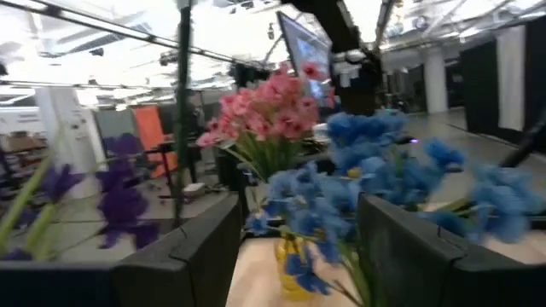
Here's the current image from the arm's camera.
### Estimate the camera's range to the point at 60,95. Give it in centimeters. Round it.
465cm

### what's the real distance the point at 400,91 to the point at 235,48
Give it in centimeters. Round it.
300cm

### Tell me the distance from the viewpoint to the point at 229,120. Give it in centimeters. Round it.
44cm

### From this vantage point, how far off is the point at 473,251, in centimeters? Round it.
6cm

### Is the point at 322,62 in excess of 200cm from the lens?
no

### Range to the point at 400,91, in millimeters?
4936mm

